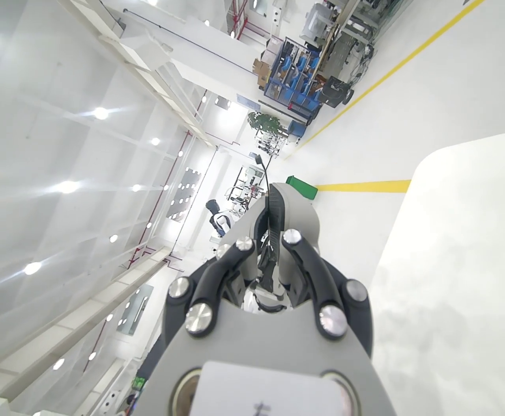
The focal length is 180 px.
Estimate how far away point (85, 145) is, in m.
3.86
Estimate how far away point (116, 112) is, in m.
4.28
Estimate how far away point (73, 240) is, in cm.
431.3
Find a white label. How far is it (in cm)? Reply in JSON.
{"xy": [229, 389], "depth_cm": 4.5}
